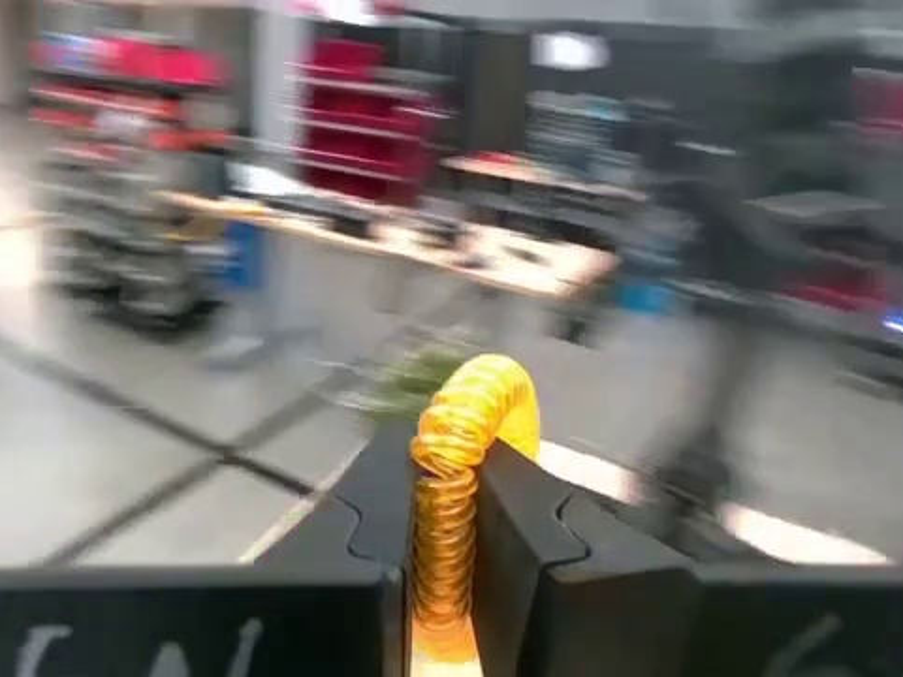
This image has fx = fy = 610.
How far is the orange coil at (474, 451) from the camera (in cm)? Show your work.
Actual size ≈ 4.3 cm
Edge pixels: (416, 622), (506, 357)
Apparent size = √((506 − 416)² + (622 − 357)²) = 280 px
Distance from the camera = focal length × actual size / apparent size = 610 × 4.3 / 280 = 9.4 cm
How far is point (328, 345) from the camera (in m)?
3.312
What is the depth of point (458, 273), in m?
2.055
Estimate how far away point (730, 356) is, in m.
0.649
